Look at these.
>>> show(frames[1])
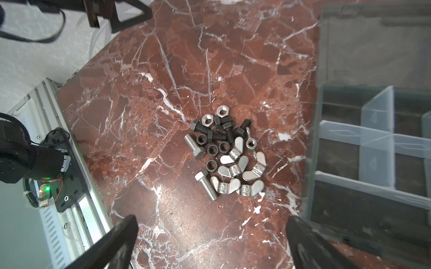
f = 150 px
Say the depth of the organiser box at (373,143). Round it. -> 20 cm.
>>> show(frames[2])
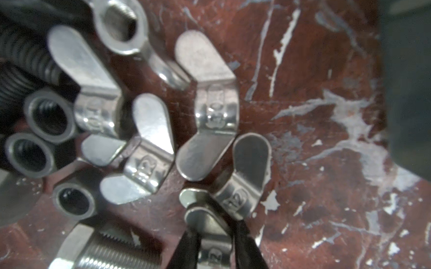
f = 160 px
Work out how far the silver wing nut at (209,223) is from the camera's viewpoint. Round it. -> 8 cm.
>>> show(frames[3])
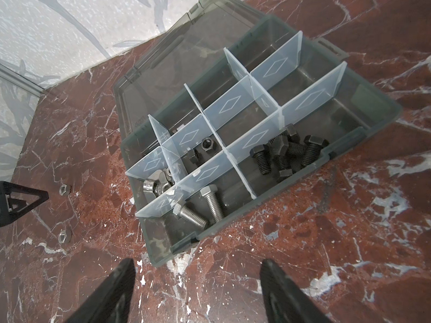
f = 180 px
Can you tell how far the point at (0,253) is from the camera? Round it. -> 42 cm.
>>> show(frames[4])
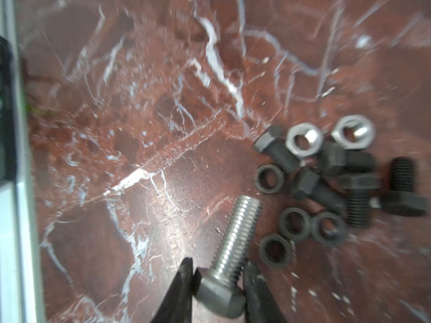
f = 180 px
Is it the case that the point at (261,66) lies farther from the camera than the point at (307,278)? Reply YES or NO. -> YES.
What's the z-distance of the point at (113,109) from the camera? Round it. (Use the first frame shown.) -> 38 cm.
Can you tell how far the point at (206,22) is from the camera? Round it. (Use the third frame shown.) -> 37 cm.
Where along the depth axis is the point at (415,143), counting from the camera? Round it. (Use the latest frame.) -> 13 cm.
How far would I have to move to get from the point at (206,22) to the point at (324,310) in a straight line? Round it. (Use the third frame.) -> 46 cm.
